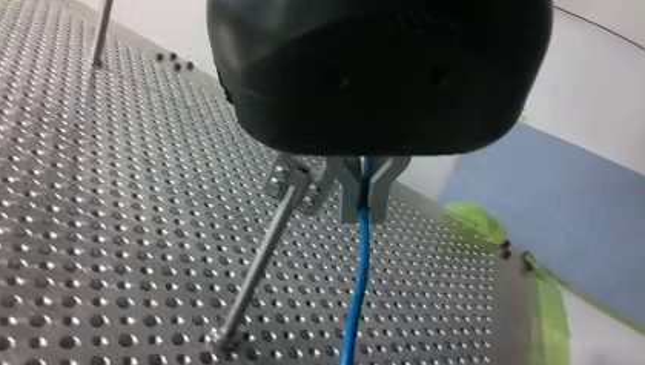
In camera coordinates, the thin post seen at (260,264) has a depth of 0.25m.
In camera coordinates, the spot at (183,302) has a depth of 0.29m.
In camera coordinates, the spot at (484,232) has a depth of 0.58m.
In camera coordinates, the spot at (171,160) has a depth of 0.44m.
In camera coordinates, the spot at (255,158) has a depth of 0.51m.
